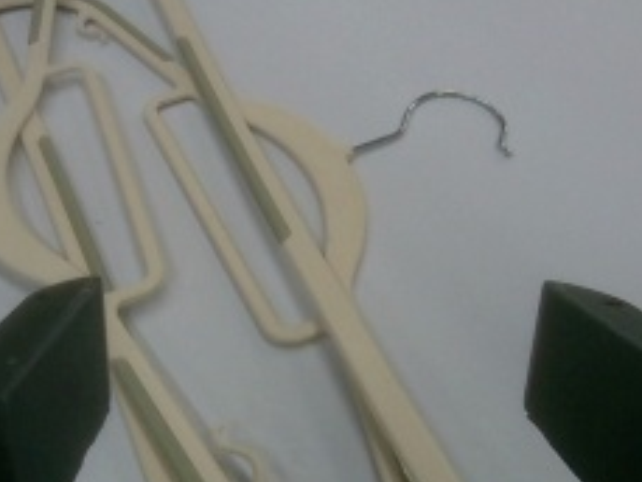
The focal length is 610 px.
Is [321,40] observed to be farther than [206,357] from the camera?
Yes

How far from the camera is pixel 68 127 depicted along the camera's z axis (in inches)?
11.21

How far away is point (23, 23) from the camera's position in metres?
0.336

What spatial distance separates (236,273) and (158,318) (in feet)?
0.114

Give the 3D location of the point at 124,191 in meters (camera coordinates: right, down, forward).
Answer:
(-0.084, -0.021, 0.253)

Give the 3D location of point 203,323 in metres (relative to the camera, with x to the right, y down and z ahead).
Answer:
(-0.044, 0.031, 0.222)

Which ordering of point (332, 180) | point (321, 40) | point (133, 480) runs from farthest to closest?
1. point (321, 40)
2. point (332, 180)
3. point (133, 480)

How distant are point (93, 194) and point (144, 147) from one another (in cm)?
3.5

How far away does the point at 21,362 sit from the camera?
68mm

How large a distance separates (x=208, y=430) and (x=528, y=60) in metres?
0.248

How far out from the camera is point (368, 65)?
322 mm

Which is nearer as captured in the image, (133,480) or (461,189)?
(133,480)

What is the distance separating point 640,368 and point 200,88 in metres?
0.259

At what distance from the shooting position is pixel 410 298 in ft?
0.767

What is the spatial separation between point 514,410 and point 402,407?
39mm

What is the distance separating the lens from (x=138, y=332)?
21.9cm

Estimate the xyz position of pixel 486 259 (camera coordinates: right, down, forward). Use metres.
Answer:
(0.064, 0.008, 0.248)

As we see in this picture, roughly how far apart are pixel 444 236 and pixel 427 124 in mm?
68

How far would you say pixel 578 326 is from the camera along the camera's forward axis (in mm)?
91

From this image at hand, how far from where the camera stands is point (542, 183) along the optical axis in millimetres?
274

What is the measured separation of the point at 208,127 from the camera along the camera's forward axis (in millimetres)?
290

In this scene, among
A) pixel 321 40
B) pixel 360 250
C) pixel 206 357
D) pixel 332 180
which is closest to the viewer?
pixel 206 357

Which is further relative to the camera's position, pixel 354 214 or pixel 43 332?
pixel 354 214
